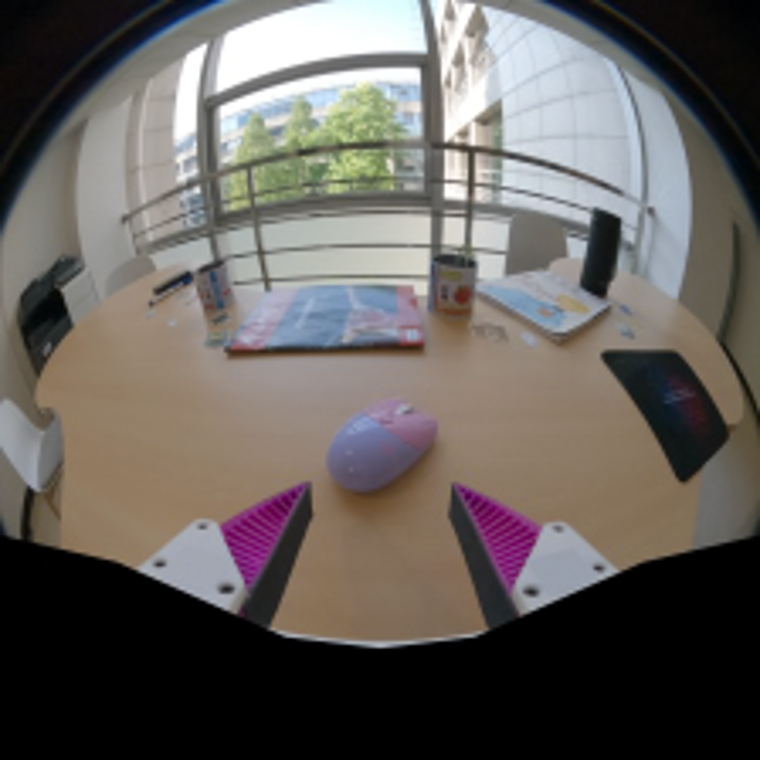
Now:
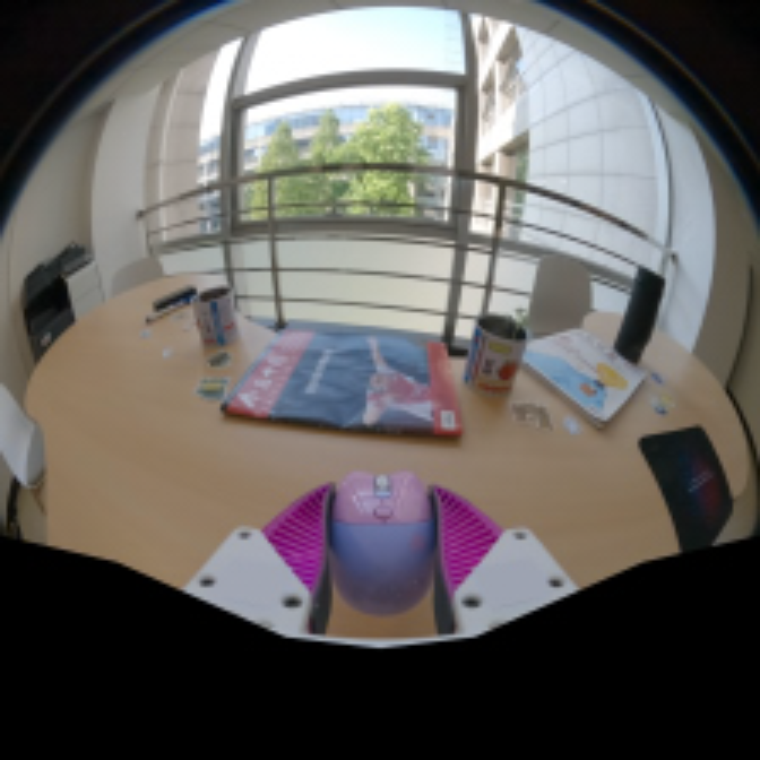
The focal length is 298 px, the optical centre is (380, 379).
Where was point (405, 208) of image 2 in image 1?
[384, 183]
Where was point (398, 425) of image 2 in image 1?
[370, 341]
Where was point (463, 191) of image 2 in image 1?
[434, 161]
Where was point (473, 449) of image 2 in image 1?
[435, 356]
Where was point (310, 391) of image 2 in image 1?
[297, 328]
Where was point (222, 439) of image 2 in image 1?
[227, 371]
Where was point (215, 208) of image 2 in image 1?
[196, 203]
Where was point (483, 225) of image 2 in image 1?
[456, 191]
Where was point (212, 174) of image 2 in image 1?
[190, 171]
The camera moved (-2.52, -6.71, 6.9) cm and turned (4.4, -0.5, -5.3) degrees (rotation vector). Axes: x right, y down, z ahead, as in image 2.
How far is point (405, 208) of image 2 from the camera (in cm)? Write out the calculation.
Match in image 1: (384, 183)
Lens distortion: too large to triangulate
Depth by eye ≈ 144.1 cm
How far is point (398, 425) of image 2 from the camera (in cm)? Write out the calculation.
Match in image 1: (370, 341)
Lens distortion: small
Corrected for the turn = (370, 341) rotated by (-4.4, 0.5, 5.3) degrees = (375, 363)
Disparity in y = 363 − 425 = -62 px
Pixels from centre = 363 − 379 = -16 px
Depth = (focal length × move down − pixels from centre × move ahead) / disparity = (298 × (-6.71) − (-16) × 6.9) / (-62) = (-1999.58 − (-110.4)) / (-62) = -1889.18 / (-62) = 30.5 cm
